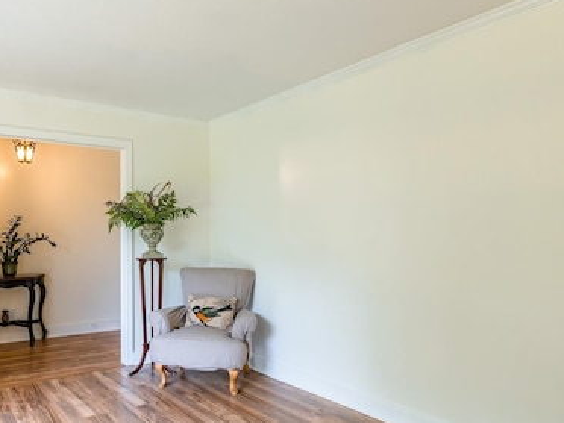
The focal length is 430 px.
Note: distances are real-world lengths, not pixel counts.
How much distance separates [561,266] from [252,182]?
2.50 m

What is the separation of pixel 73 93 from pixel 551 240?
3.52m

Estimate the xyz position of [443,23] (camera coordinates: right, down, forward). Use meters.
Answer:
(0.89, -1.06, 2.76)

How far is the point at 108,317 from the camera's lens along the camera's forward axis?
17.6 ft

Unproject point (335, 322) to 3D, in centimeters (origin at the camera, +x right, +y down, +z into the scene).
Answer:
(39, 87, 332)

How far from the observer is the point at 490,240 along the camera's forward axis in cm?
260

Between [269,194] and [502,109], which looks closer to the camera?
[502,109]

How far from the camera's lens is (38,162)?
4946 mm

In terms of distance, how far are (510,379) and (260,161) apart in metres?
2.56

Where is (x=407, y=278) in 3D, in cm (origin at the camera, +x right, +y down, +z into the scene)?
(79, 45, 293)

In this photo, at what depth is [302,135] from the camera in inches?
145

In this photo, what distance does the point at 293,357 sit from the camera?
3620mm

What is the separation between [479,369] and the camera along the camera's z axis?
2.58 meters

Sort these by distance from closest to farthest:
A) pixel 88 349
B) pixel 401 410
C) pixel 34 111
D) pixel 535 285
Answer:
pixel 535 285 → pixel 401 410 → pixel 34 111 → pixel 88 349

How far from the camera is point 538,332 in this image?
2.40 meters

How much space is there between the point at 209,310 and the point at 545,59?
280 cm

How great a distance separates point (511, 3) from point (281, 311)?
8.48ft

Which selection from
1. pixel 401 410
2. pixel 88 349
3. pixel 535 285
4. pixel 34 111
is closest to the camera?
pixel 535 285

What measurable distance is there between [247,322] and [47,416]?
1643mm

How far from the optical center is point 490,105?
2664mm

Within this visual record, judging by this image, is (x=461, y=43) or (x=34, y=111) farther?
(x=34, y=111)

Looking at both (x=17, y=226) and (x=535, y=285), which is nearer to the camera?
(x=535, y=285)

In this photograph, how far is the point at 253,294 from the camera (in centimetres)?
402
